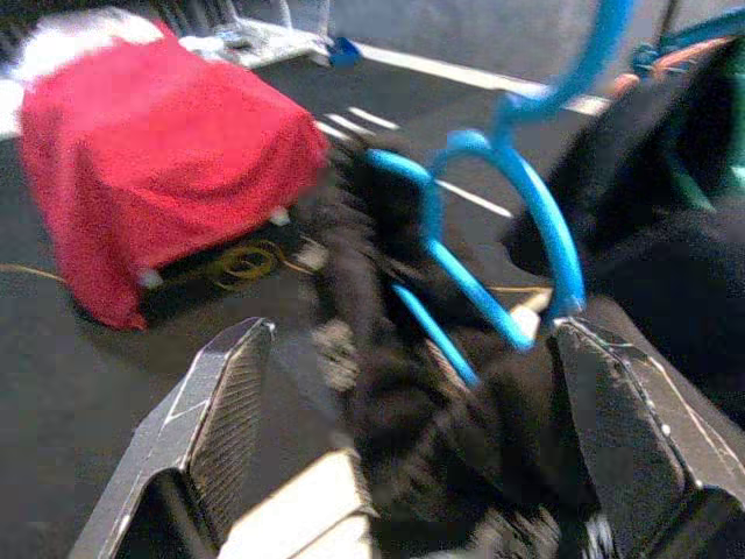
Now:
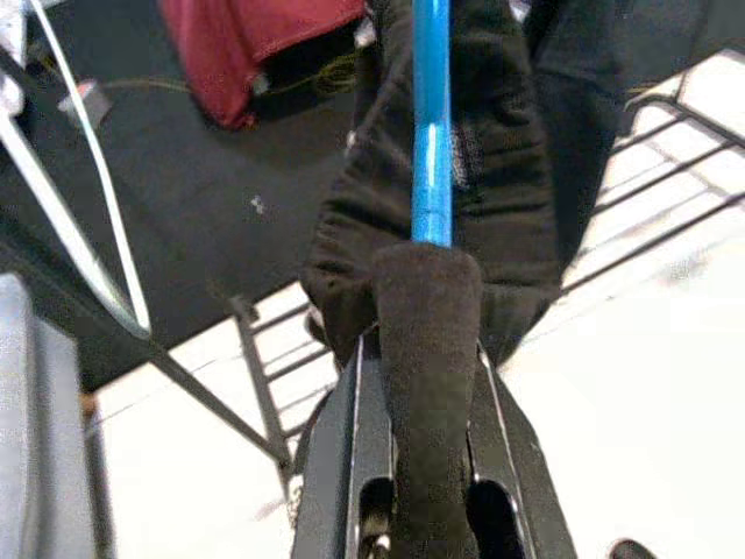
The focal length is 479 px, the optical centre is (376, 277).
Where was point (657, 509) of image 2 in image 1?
out of view
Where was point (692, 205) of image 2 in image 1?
hidden
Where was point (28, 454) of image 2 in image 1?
out of view
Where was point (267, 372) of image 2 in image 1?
out of view
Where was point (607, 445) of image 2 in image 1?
out of view
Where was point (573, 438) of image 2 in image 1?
out of view
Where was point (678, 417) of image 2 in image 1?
out of view
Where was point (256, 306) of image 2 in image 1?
out of view
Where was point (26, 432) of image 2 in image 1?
out of view
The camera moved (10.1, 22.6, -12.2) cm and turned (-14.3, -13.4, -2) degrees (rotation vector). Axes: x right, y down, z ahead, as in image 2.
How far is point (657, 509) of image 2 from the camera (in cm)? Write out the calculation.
In image 1: out of view, so can't triangulate
Estimated depth ≈ 66.6 cm
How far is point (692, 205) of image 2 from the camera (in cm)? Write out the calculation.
In image 1: hidden, so can't triangulate
Estimated depth ≈ 93.5 cm
